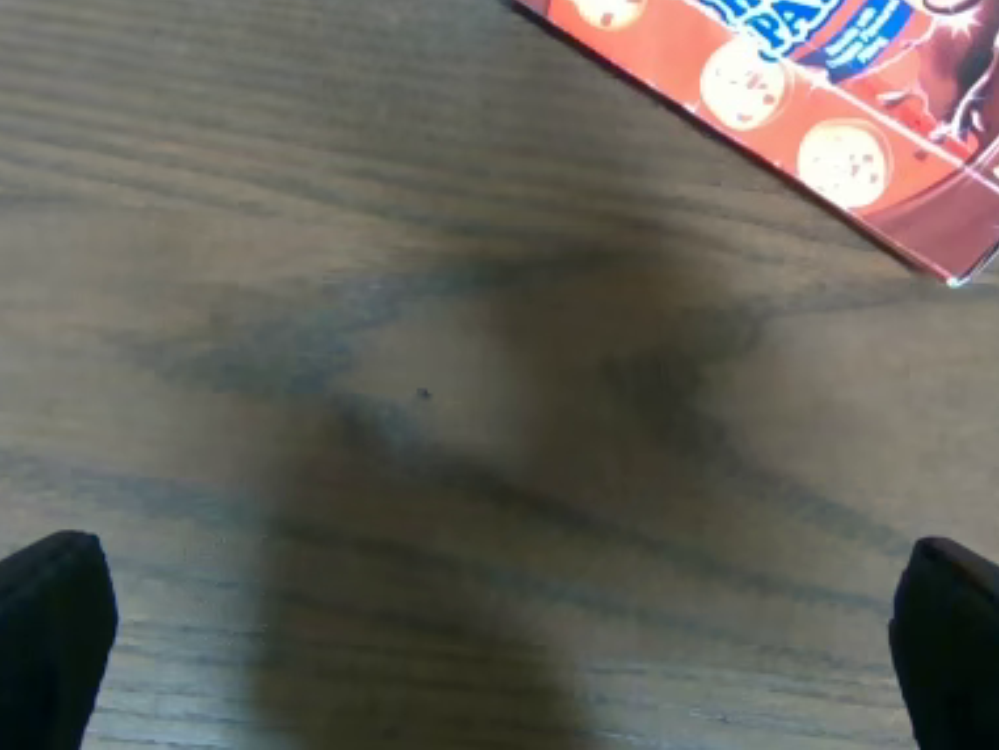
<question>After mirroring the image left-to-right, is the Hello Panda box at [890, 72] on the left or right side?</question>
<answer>left</answer>
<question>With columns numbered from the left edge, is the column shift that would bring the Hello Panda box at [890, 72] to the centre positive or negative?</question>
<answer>negative</answer>
